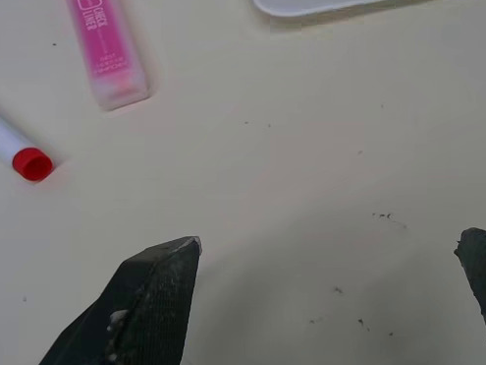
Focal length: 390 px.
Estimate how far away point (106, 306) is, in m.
0.066
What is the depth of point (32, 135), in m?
0.185
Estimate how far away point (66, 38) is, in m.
0.213
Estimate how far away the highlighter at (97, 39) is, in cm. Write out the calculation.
Actual size ≈ 2.6 cm
Opposite edges: (80, 45), (130, 30)
Apparent size = √((130 - 80)² + (45 - 30)²) = 52 px
Distance from the camera = focal length × actual size / apparent size = 390 × 2.6 / 52 = 19.5 cm
